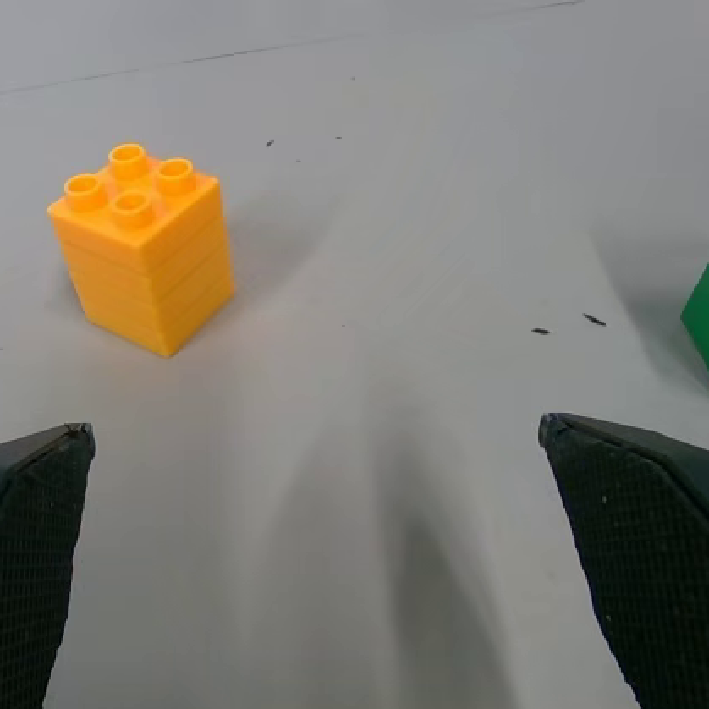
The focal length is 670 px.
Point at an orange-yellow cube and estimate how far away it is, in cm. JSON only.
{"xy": [137, 224], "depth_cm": 15.0}
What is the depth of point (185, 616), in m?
0.13
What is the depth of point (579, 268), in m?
0.18
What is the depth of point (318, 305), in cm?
18.3
